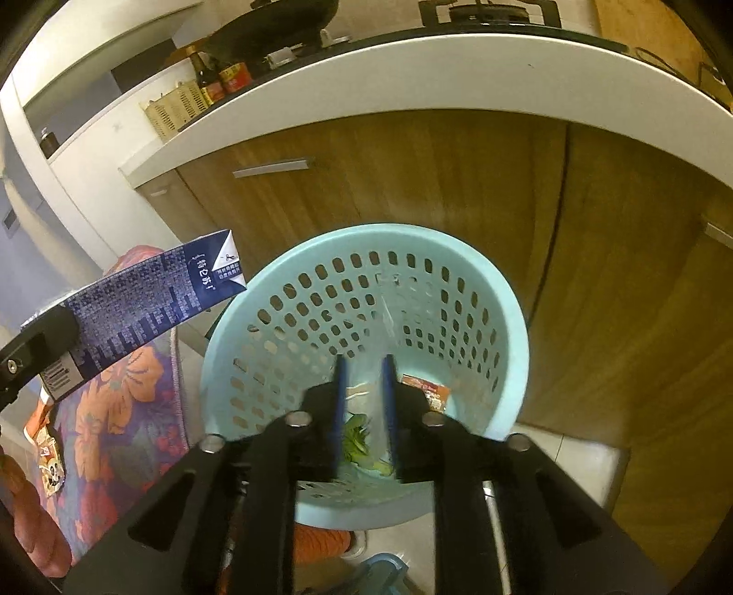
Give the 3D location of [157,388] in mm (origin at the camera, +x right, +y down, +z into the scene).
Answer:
(-169, 74, 176)

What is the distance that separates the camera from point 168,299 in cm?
11.6

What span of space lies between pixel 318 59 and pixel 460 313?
1.024ft

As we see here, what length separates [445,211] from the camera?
0.24 metres

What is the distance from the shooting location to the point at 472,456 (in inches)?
2.33

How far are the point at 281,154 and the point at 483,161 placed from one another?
21.0 cm

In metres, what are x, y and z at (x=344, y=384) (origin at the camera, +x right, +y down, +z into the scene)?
(-0.008, 0.031, 0.099)

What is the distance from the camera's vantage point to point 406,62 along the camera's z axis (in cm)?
12.7

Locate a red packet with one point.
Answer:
(425, 391)

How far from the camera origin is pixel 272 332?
304 millimetres

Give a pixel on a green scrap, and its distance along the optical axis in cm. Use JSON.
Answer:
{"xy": [355, 439], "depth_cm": 36.6}

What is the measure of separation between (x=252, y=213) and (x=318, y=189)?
17.3cm

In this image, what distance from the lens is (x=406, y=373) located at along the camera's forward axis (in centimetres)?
42.9

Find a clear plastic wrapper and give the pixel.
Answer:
(382,308)

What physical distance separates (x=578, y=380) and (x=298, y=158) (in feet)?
1.58

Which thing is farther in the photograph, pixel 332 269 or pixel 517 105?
pixel 332 269

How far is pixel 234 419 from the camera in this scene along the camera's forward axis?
212 mm

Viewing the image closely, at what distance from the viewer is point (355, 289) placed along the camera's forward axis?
0.34m

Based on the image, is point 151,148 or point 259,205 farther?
point 151,148

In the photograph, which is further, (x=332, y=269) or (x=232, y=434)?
(x=332, y=269)

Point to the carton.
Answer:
(137, 311)

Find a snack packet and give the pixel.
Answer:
(50, 466)
